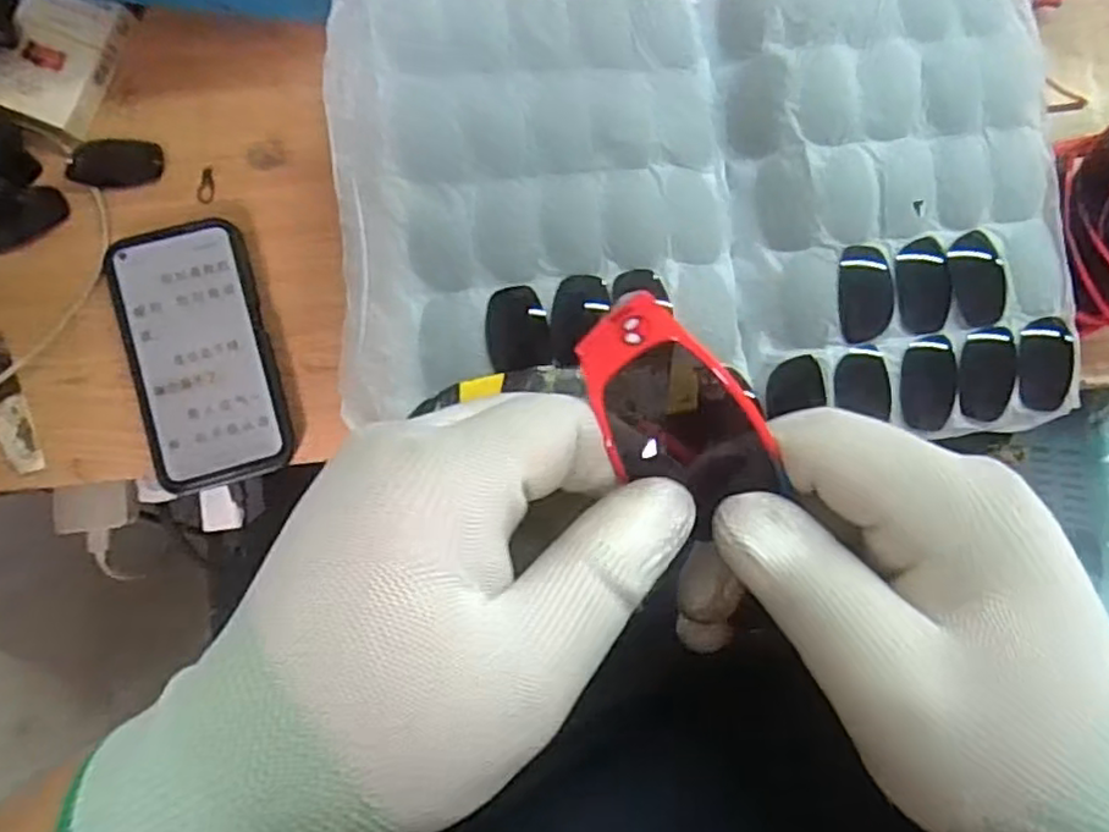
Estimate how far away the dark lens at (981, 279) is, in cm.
44.7
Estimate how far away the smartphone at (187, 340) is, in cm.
48.3
